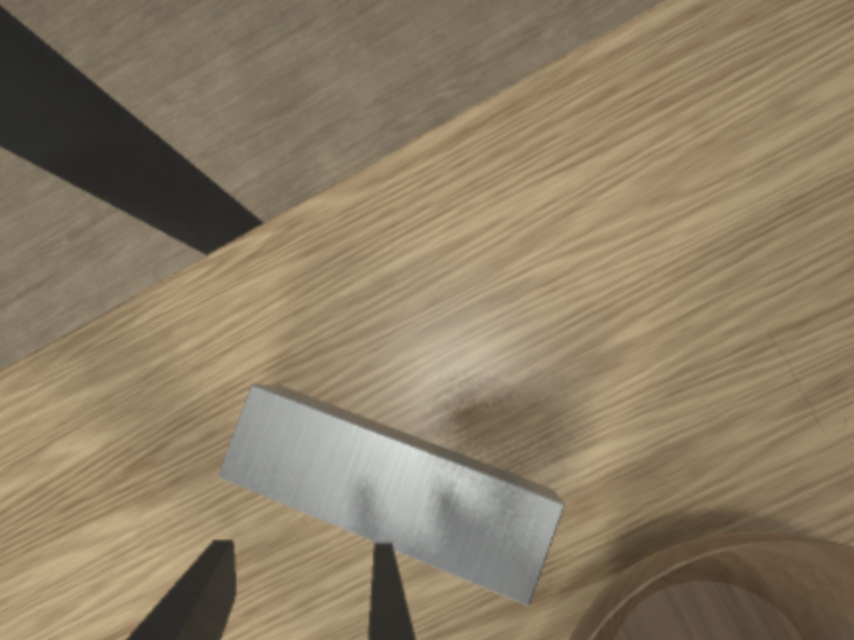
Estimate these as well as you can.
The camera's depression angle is 81 degrees.
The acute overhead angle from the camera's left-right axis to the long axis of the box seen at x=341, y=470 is 20 degrees.
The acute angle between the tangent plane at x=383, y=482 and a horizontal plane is 0 degrees.
